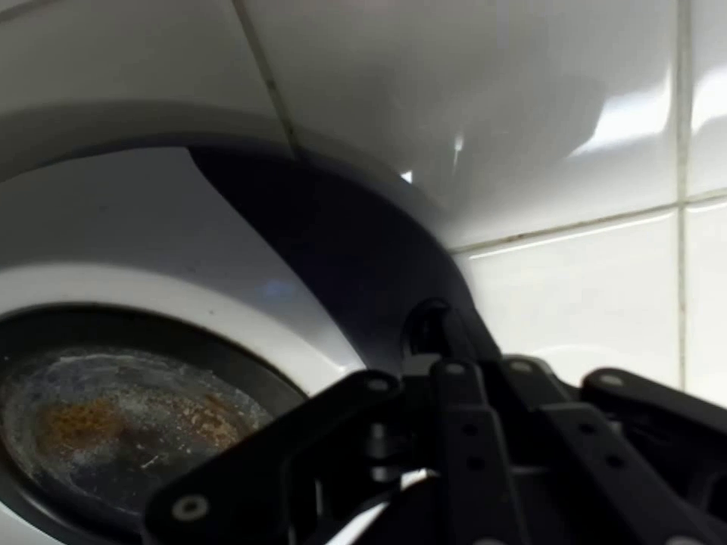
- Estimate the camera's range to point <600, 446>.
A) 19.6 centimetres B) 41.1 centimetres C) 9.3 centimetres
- C
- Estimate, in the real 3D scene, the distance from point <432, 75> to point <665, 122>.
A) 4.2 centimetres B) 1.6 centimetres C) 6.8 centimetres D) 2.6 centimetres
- C
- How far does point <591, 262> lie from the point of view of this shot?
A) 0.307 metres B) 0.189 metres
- B
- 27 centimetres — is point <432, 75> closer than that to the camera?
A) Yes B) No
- A
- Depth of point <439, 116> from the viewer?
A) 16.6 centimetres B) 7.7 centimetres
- A
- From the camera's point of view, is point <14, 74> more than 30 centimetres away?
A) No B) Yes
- A
